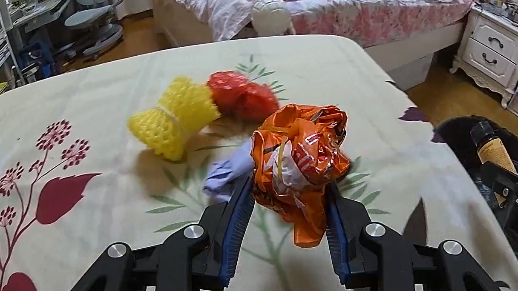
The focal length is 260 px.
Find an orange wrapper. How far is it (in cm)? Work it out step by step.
Pixel: (297, 157)
Endpoints: (254, 173), (338, 177)
Size in pixels = √((338 - 254)² + (177 - 173)²) = 84 px
Actual size ≈ 3.4 cm
Distance = focal length × actual size / size in pixels = 260 × 3.4 / 84 = 10.5 cm
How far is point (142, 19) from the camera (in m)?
2.423
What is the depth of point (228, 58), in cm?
36.4
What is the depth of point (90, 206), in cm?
17.2
